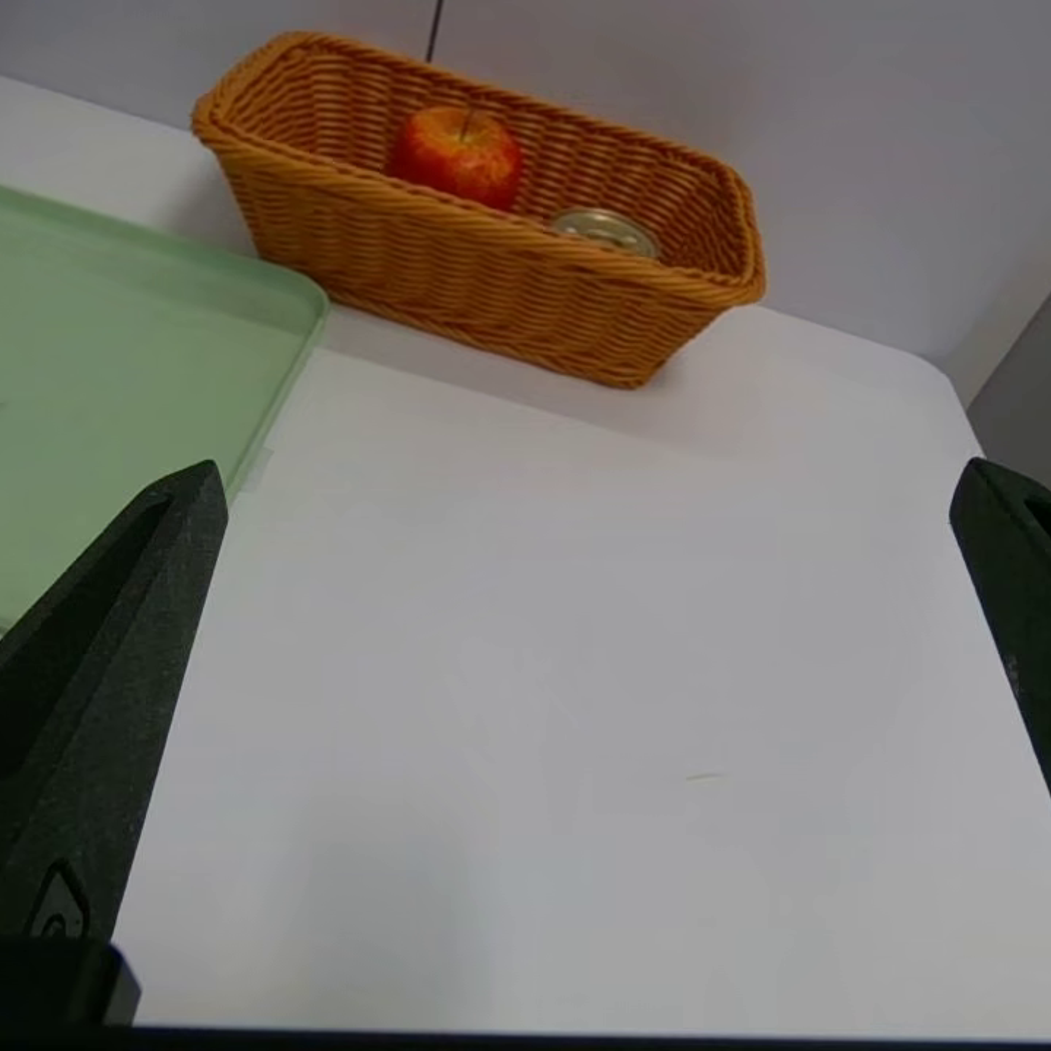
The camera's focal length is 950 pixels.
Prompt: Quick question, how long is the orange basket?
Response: Approx. 27.8 centimetres

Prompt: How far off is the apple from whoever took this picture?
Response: Approx. 52.2 centimetres

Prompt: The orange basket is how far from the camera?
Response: Approx. 47.8 centimetres

